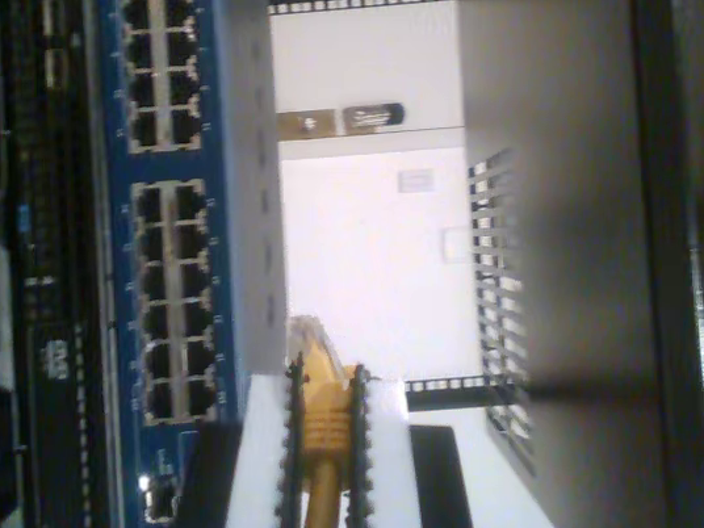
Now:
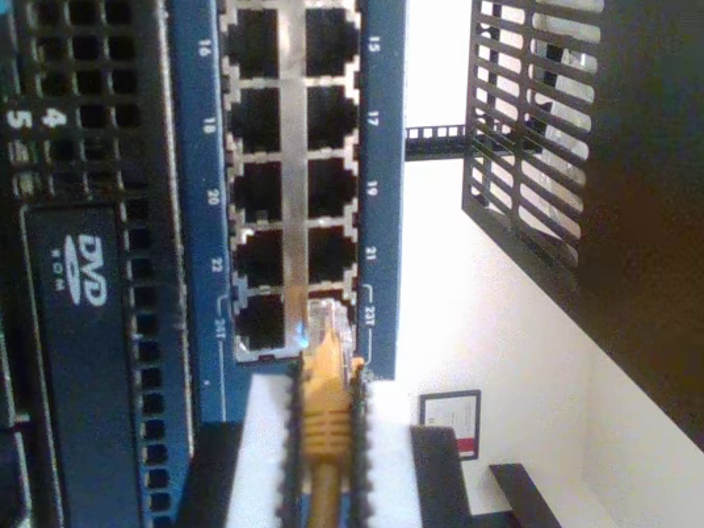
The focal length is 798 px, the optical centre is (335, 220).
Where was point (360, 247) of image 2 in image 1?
[215, 353]
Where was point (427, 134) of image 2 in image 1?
[494, 386]
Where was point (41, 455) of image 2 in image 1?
[29, 470]
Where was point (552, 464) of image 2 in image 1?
out of view
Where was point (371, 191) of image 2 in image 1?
[218, 320]
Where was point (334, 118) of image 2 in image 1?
[195, 281]
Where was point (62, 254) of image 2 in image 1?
[45, 350]
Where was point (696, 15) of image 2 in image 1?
[548, 240]
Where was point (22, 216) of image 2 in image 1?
[29, 332]
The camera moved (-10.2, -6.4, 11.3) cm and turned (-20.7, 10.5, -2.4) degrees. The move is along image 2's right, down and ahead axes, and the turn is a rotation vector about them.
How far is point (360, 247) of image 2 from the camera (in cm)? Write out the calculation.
Match in image 1: (215, 353)
Lens distortion: small
With the camera's turn undone = (215, 353) rotated by (20.7, -10.5, 2.4) degrees = (57, 51)
Shift in x = 57 - 360 = -303 px
Pixels from centre = 57 - 335 = -278 px
Depth = (focal length × move right - pixels from centre × move ahead) / shift = (798 × (-10.2) - (-278) × 11.3) / (-303) = (-8139.6 - (-3141.4)) / (-303) = -4998.2 / (-303) = 16.5 cm
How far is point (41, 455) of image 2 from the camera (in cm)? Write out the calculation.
Match in image 1: (29, 470)
Lens distortion: small
With the camera's turn undone = (29, 470) rotated by (20.7, -10.5, 2.4) degrees = (-141, 165)
Shift in y = 165 - 455 = -290 px
Pixels from centre = 165 - 220 = -55 px
Depth = (focal length × move down - pixels from centre × move ahead) / shift = (798 × (-6.4) - (-55) × 11.3) / (-290) = (-5107.2 - (-621.5)) / (-290) = -4485.7 / (-290) = 15.5 cm
